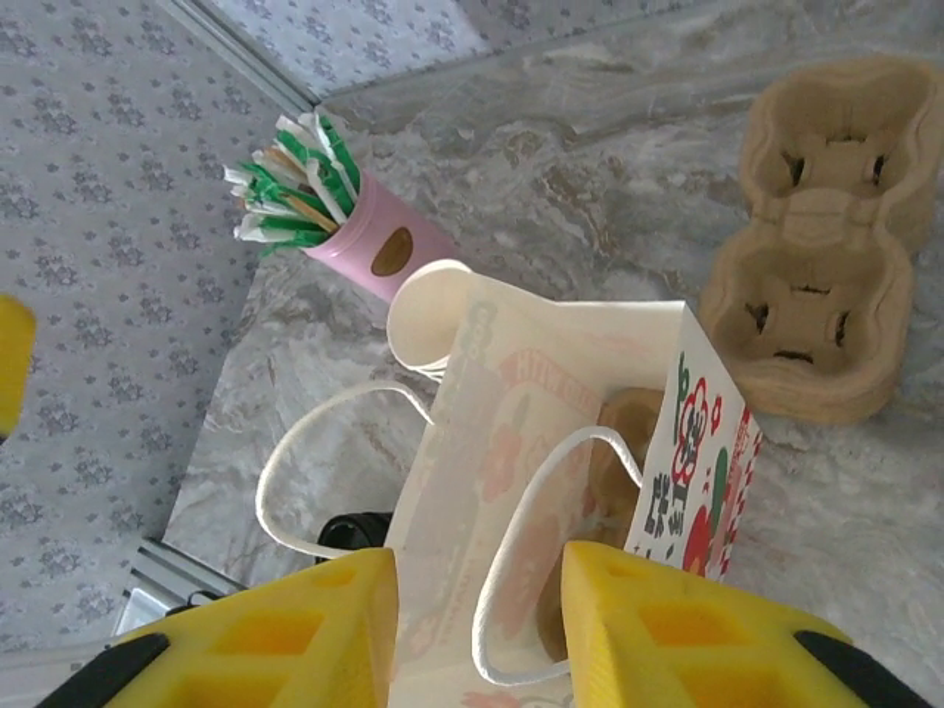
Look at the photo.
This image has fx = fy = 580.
(1) As a diptych made by cutting this image in two, which panel omits the brown moulded-pulp two-cup carrier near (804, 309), right or left?
Solution: Left.
(2) Should the gripper head left in the camera's view if it wants to get sideways closer to the brown moulded-pulp two-cup carrier?
Solution: No.
